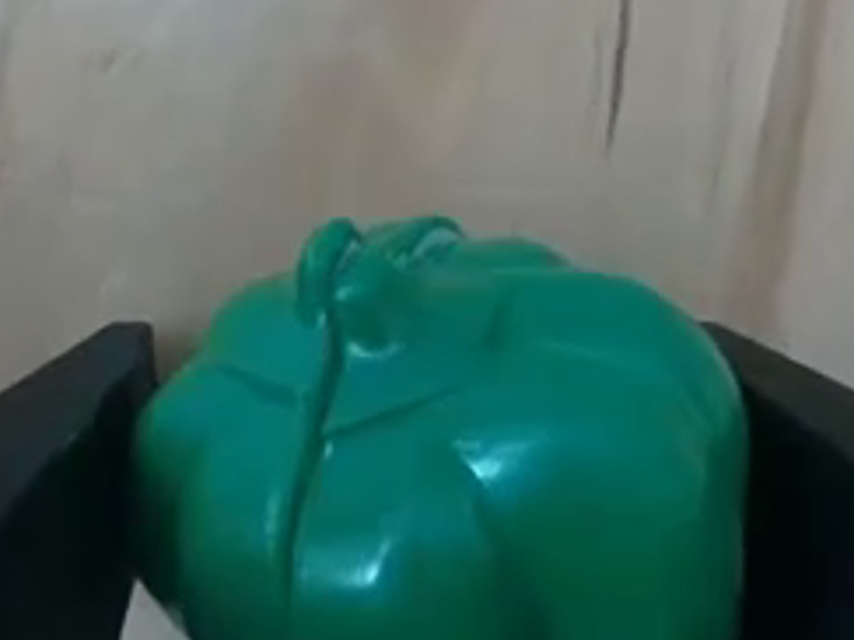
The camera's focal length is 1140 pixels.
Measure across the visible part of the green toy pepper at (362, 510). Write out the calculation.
Real size ≈ 4.4 cm
Edge pixels: (134, 510), (743, 510)
Apparent size = 743 - 134 = 609 px
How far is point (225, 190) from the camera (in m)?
0.10
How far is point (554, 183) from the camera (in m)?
0.10
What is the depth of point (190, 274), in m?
0.10
